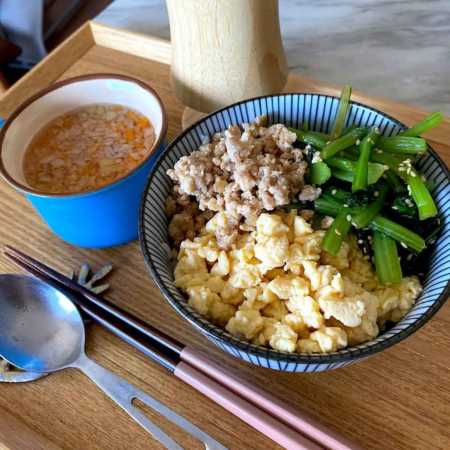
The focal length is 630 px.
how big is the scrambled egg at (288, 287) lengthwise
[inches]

~4.5 inches

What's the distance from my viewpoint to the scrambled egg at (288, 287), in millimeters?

~303 millimeters

